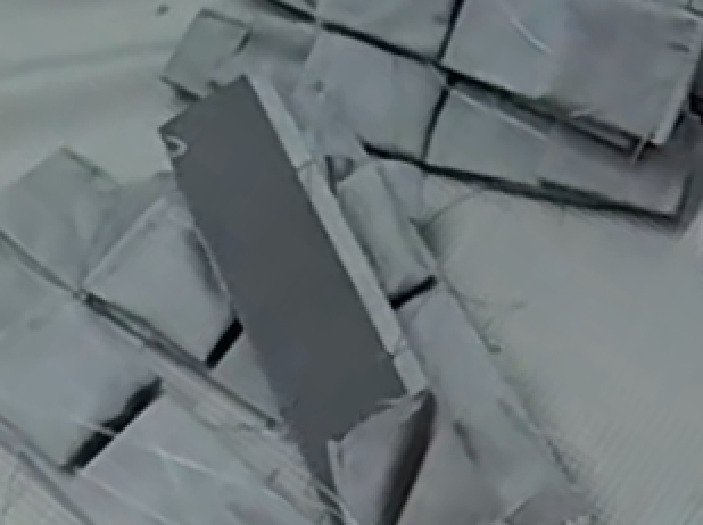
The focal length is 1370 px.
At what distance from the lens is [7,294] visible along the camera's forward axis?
1.556ft

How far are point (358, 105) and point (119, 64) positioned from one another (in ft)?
0.322

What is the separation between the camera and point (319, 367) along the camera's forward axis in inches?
16.88

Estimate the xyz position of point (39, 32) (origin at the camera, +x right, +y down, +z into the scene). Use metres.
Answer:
(-0.125, -0.092, 0.566)

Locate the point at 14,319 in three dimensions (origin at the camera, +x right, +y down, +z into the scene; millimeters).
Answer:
(-111, 19, 462)

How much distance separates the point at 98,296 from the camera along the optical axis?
0.474 m

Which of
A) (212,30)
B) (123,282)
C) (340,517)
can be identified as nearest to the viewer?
(340,517)

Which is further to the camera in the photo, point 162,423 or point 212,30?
point 212,30

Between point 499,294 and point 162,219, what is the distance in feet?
0.395

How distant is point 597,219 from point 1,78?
239 mm

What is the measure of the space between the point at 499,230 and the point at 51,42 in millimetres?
200

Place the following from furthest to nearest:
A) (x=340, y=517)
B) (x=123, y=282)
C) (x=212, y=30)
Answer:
(x=212, y=30) → (x=123, y=282) → (x=340, y=517)

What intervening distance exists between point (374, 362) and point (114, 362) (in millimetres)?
84

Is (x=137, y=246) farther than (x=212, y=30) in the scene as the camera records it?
No

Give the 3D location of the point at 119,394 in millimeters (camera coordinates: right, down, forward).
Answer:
(-73, 42, 438)

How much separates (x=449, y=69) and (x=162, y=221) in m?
0.129

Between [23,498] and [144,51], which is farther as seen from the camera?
[144,51]

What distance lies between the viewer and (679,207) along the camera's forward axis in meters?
0.498

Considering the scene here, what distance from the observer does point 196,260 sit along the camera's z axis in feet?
1.547

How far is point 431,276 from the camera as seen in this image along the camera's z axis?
0.455m

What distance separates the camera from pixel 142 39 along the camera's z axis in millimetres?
561

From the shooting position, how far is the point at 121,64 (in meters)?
0.551

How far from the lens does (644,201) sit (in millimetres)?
496
